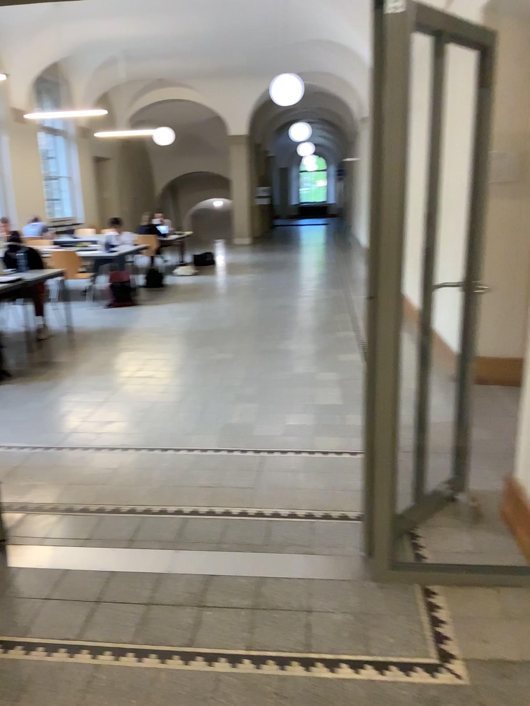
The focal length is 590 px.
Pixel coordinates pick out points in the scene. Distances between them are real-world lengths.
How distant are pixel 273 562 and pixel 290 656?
1.68 feet

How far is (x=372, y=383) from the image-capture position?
7.11 feet

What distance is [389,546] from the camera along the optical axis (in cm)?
236

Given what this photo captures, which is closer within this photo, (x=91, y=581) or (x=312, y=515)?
(x=91, y=581)

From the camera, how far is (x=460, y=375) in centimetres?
213

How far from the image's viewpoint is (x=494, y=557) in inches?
90.5

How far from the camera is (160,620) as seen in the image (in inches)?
82.9

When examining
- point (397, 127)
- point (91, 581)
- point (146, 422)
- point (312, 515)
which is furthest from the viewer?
point (146, 422)

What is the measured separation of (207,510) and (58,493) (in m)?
0.81

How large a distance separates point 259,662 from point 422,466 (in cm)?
99

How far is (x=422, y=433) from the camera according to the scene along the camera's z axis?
234 cm

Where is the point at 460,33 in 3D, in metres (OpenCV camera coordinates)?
(0.64, -1.02, 1.92)

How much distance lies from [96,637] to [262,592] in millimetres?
614

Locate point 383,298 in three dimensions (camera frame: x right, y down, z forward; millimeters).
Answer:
(420, -166, 2062)

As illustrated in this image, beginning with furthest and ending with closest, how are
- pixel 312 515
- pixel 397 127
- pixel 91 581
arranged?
pixel 312 515
pixel 91 581
pixel 397 127

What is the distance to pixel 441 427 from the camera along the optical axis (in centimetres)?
267

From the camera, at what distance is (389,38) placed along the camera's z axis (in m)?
1.88

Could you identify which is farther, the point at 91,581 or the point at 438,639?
the point at 91,581

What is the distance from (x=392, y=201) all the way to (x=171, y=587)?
1.66 m

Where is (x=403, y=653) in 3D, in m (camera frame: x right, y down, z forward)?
(0.46, 1.01, 1.92)

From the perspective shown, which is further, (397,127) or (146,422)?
(146,422)

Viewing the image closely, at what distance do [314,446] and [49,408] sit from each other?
2.03 metres

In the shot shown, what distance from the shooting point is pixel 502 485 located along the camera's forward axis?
2.36m
